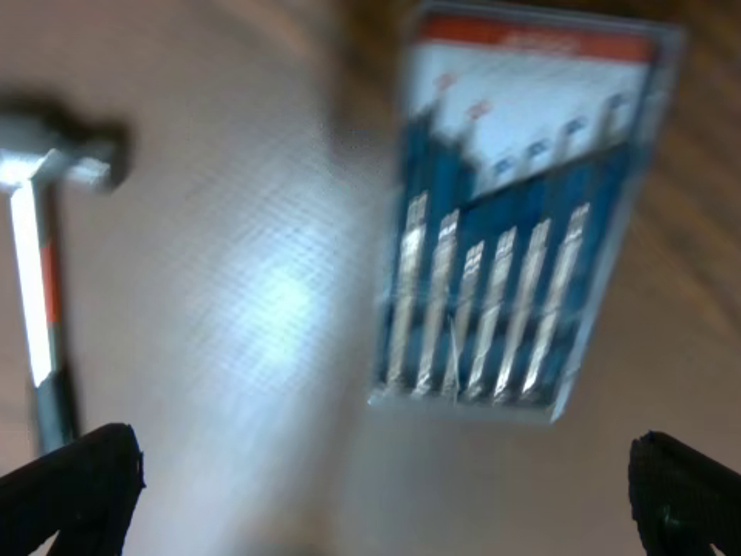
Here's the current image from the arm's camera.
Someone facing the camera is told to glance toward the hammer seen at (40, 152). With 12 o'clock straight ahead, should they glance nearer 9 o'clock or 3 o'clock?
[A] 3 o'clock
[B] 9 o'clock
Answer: A
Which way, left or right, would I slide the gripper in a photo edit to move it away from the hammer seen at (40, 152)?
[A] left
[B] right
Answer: B
